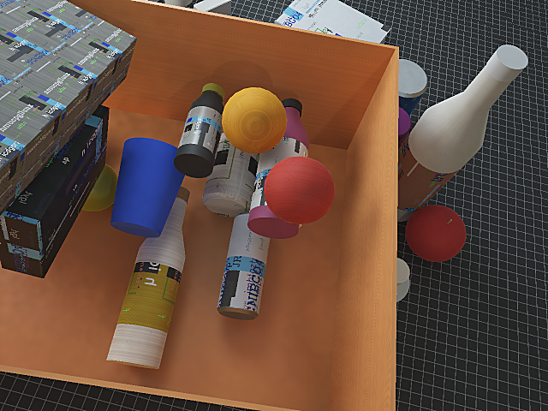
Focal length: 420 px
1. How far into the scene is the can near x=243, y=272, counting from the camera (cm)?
Roughly 52.9 centimetres from the viewpoint.
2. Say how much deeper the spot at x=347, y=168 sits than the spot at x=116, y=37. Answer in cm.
Looks like 19.1 centimetres.
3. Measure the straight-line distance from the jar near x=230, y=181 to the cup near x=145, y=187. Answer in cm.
I'd say 11.6 centimetres.
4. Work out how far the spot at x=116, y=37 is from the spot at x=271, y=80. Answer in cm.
Around 19.9 centimetres, point to point.
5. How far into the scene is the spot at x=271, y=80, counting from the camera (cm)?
56.8 centimetres.
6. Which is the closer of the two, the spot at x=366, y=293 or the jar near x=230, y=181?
I'd say the spot at x=366, y=293.
